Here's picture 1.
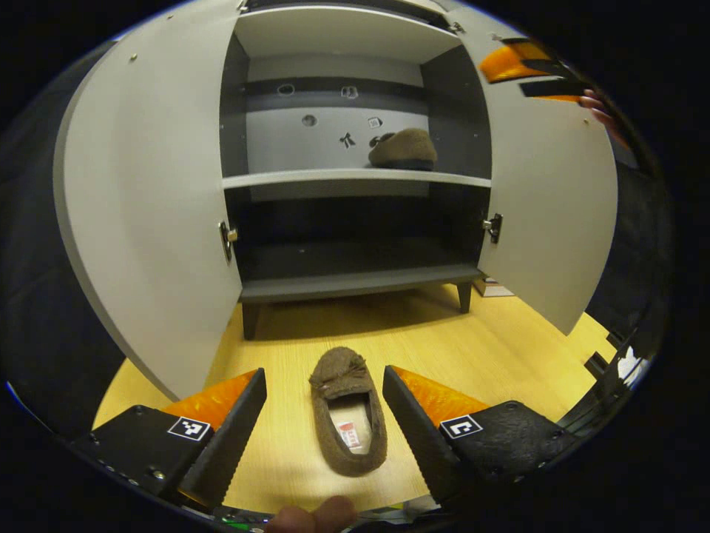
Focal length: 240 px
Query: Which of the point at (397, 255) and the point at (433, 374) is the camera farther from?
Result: The point at (397, 255).
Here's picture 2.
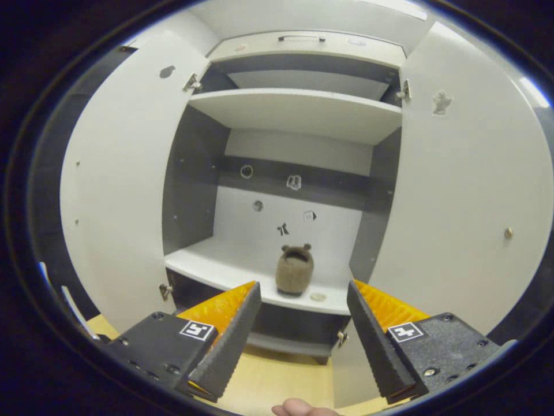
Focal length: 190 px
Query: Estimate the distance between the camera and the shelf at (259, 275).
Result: ~418mm.
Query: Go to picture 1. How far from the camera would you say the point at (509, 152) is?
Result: ~287mm.
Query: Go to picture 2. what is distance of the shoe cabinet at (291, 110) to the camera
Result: ~372mm.
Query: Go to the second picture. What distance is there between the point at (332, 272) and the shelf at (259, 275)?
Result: ~202mm.
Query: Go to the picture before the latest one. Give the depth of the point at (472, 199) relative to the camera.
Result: ~418mm.
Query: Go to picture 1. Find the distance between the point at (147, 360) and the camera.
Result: ~94mm.
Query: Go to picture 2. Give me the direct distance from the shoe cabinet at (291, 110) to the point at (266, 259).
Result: ~457mm.
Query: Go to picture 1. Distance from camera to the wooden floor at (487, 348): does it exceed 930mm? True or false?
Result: False.
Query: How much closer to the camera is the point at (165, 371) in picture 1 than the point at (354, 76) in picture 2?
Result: 233mm.
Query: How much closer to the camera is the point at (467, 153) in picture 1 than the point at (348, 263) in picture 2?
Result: 126mm.
